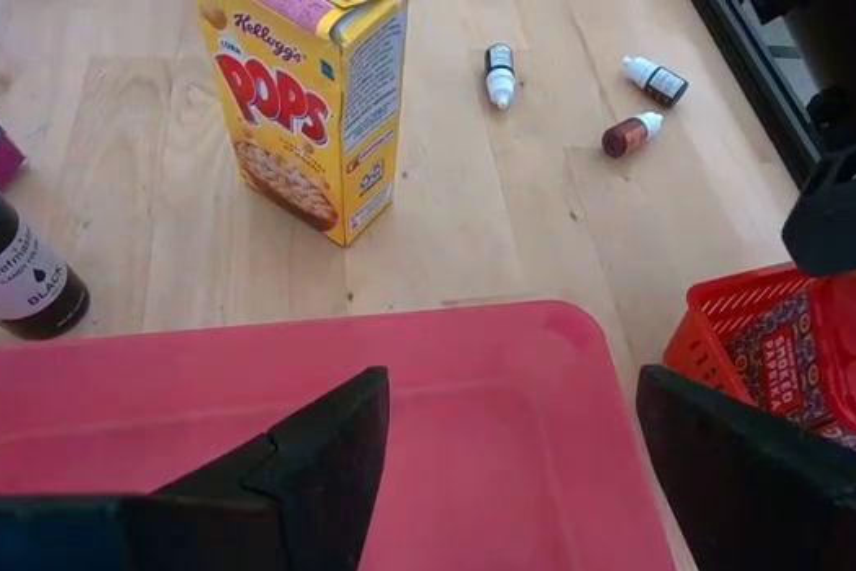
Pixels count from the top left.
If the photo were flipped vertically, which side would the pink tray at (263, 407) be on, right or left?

Left.

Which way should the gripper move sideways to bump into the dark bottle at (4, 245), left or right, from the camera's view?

Left.

